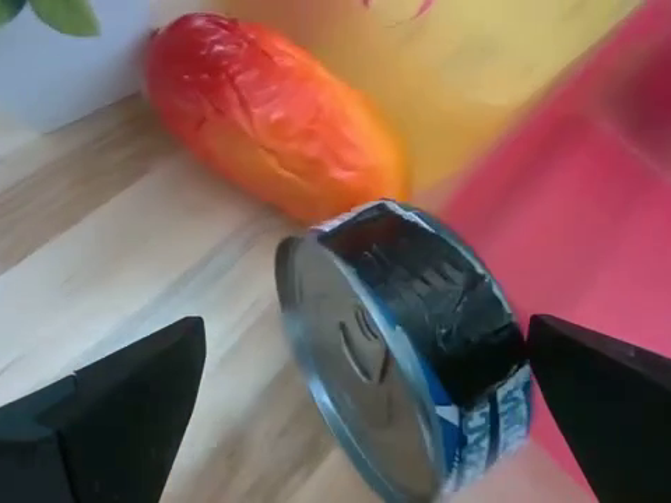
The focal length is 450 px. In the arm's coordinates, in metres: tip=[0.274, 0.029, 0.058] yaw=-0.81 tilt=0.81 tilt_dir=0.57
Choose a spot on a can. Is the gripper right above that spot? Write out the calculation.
Can: pixel (404, 333)
Spot straight below the gripper: (373, 334)
Gap right in the picture ≈ 0.004 m
Gap up in the picture ≈ -0.003 m
Picture right, in the arm's axes = (cos(yaw), sin(yaw)) = (cos(-0.81), sin(-0.81)) = (0.689, -0.724)
Picture up, in the arm's axes = (-sin(yaw), cos(yaw)) = (0.724, 0.689)
Move = gap right · picture right + gap up · picture up = 0.004 · (0.689, -0.724) + (-0.003) · (0.724, 0.689) = (0.001, -0.005) m
Target = tip + move = (0.274, 0.029) + (0.001, -0.005) = (0.275, 0.024) m
Distance to move = √(0.001² + (-0.005)²) = 0.005 m
Lined up (within 0.02 m)? 0.005 < 0.02, so yes
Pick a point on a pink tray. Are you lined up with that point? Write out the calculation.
Pink tray: pixel (612, 210)
Spot straight below the gripper: (373, 334)
Gap right in the picture ≈ 0.154 m
Gap up in the picture ≈ 0.094 m
Picture right, in the arm's axes = (cos(yaw), sin(yaw)) = (cos(-0.81), sin(-0.81)) = (0.689, -0.724)
Picture up, in the arm's axes = (-sin(yaw), cos(yaw)) = (0.724, 0.689)
Move = gap right · picture right + gap up · picture up = 0.154 · (0.689, -0.724) + 0.094 · (0.724, 0.689) = (0.174, -0.047) m
Target = tip + move = (0.274, 0.029) + (0.174, -0.047) = (0.448, -0.018) m
Distance to move = √(0.174² + (-0.047)²) = 0.180 m
Lined up (within 0.02 m)? 0.180 ≥ 0.02, so no
